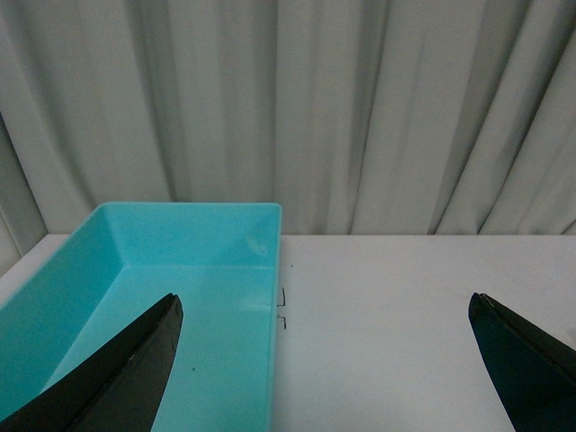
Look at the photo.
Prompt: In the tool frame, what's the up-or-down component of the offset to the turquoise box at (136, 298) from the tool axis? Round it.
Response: 25 cm down.

